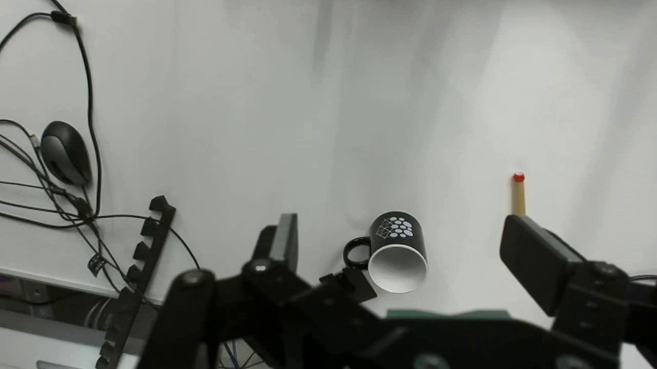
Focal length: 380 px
Prompt: Please compute the straight-line distance between the mouse @ x=65, y=153 and the black toothed strip @ x=146, y=261. Answer in a sentence.
Response: distance from the mouse to the black toothed strip is roughly 23.9 centimeters

Prompt: Which is nearer to the camera, would you say: the mug or the black toothed strip? Answer in a sentence.
Response: Of the two, the mug and the black toothed strip, the one nearest the camera is the mug.

Prompt: Give me the range from the camera to the marker. Answer in a sentence.
Response: The camera sees the marker at a depth of 55.9 centimeters.

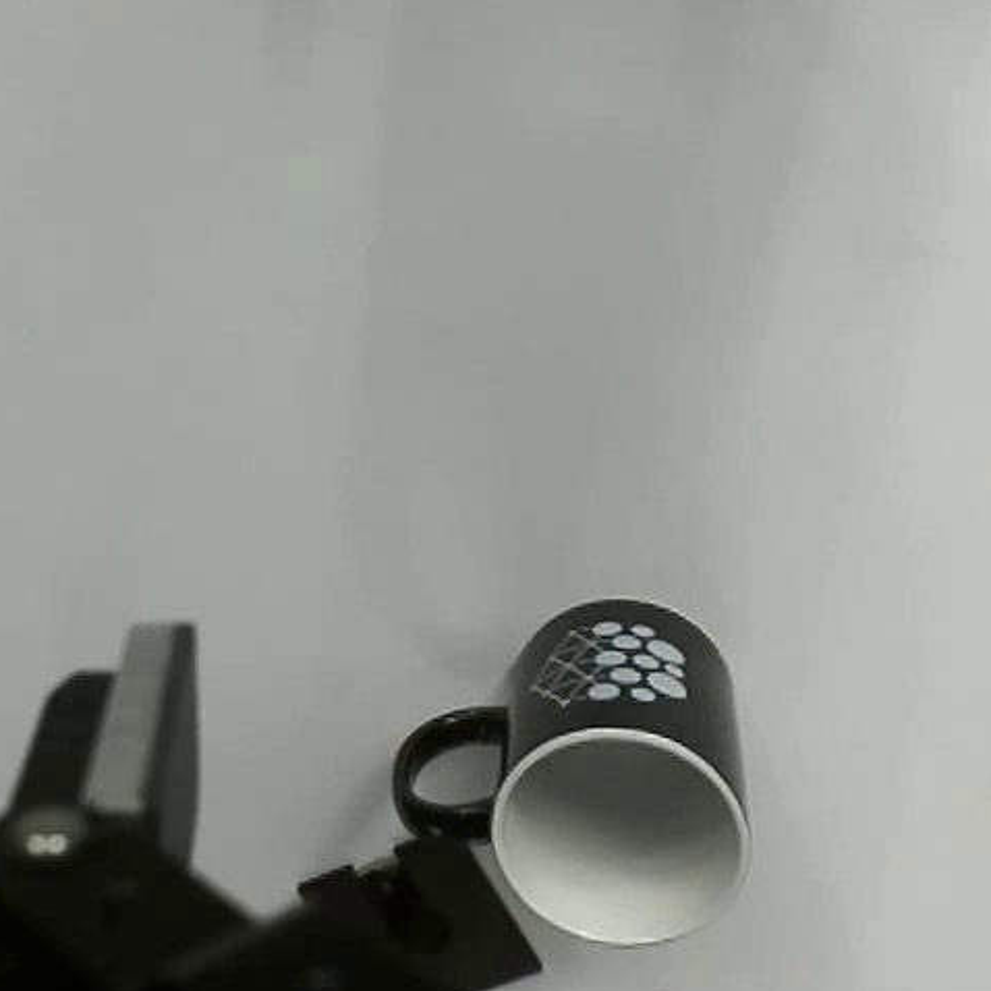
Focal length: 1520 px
Prompt: Give me the range from the camera to the mug. Answer in a sentence.
Response: The camera sees the mug at a depth of 52.0 centimeters.

